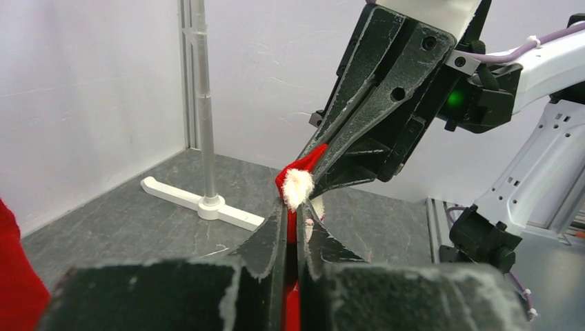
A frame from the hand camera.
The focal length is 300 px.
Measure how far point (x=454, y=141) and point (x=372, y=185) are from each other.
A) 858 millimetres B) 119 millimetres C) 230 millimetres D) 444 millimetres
C
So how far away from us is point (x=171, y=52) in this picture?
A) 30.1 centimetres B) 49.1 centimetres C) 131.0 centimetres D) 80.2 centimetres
D
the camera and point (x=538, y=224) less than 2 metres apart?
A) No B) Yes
B
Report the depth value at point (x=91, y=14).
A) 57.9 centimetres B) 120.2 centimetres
A
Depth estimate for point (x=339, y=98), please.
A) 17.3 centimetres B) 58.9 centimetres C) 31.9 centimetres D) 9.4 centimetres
A
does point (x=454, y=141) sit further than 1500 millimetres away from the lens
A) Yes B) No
B
